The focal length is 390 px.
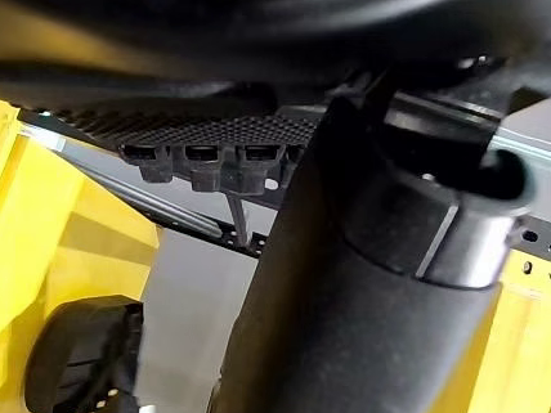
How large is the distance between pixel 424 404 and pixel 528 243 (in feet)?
0.854

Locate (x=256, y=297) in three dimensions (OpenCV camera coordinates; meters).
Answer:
(-0.004, 0.019, 0.079)

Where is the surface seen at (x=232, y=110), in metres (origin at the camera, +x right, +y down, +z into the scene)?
(-0.007, -0.016, 0.067)

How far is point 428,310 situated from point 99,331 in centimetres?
39.6

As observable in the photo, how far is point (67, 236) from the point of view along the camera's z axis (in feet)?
1.188

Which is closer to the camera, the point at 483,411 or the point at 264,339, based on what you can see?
the point at 264,339

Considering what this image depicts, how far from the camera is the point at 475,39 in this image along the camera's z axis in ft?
0.169

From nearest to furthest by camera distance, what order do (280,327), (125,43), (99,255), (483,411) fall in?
(125,43) → (280,327) → (483,411) → (99,255)

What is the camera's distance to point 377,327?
64 mm

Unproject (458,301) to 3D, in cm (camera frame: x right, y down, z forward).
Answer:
(2.8, 1.5, 6.1)

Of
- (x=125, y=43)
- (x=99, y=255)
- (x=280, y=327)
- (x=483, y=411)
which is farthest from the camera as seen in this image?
(x=99, y=255)

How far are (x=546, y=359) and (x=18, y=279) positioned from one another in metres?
0.397

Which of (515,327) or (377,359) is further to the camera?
(515,327)

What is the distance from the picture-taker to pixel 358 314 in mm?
64

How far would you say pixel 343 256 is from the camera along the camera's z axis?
0.201 feet

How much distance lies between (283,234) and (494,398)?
0.268m

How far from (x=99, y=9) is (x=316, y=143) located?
37mm

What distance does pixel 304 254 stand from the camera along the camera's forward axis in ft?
0.216

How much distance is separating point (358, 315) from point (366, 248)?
0.012 m

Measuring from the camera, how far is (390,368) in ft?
0.219

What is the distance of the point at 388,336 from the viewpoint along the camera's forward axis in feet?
0.211

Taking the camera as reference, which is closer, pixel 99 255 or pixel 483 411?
pixel 483 411

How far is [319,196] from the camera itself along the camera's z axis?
0.063 m
